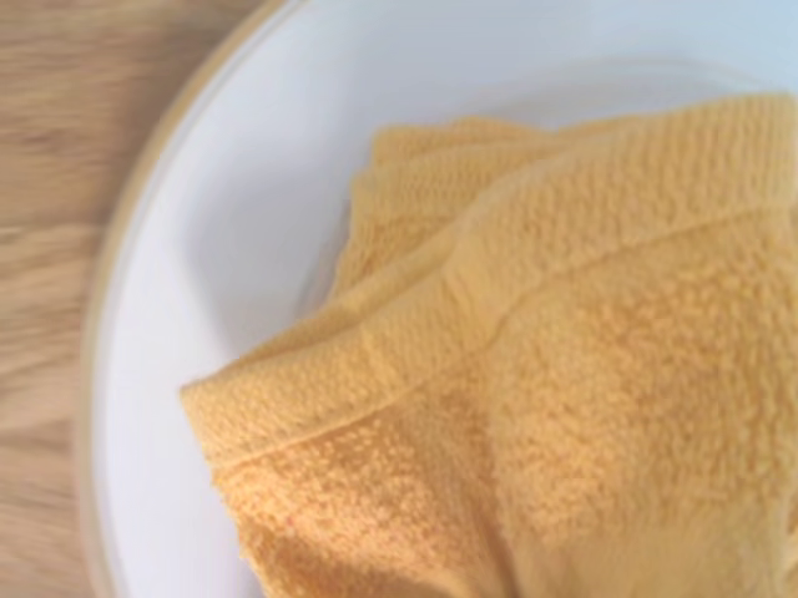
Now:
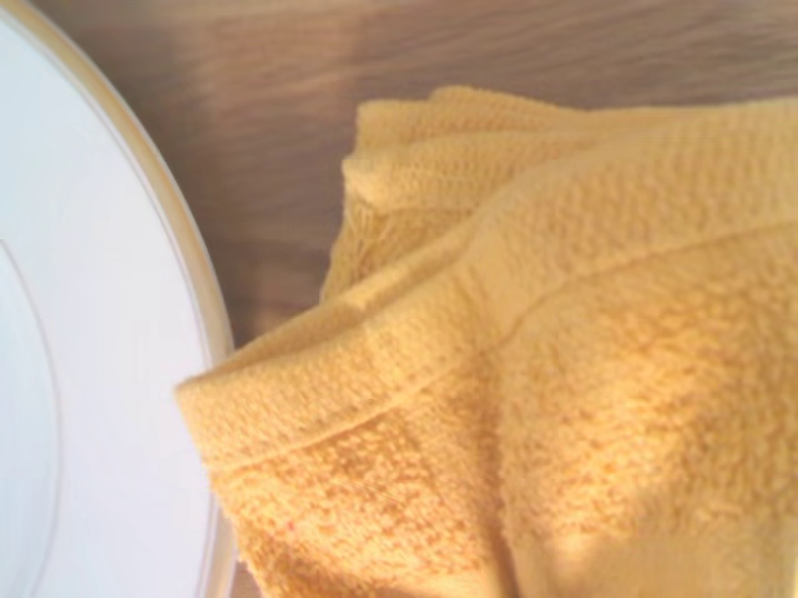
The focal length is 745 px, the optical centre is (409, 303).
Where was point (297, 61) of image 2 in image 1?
out of view
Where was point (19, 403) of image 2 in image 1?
out of view
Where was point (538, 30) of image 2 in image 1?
out of view
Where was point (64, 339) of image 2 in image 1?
out of view
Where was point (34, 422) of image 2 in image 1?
out of view
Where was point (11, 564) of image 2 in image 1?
out of view
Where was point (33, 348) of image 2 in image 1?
out of view
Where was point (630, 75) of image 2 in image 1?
out of view
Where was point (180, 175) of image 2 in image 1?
out of view
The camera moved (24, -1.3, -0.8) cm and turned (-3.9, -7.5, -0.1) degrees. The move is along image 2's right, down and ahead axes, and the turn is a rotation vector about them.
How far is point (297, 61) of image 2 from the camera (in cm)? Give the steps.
In image 1: out of view, so can't triangulate
Estimated depth ≈ 16.3 cm
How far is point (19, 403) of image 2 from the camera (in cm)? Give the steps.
In image 1: out of view, so can't triangulate
Estimated depth ≈ 17.9 cm
